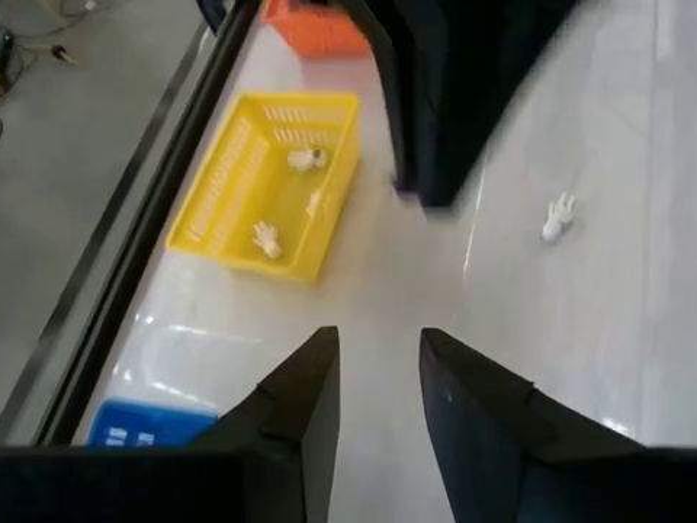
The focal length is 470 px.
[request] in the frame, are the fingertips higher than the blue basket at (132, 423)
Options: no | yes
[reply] yes
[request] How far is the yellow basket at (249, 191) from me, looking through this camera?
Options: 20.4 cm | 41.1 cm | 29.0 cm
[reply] 41.1 cm
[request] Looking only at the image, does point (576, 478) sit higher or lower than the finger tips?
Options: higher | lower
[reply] lower
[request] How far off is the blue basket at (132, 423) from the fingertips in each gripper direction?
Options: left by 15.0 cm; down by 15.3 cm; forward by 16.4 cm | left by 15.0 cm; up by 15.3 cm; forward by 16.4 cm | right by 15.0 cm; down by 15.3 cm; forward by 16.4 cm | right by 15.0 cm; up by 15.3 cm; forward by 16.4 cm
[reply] left by 15.0 cm; down by 15.3 cm; forward by 16.4 cm
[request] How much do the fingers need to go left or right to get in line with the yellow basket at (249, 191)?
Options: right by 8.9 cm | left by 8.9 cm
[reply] left by 8.9 cm
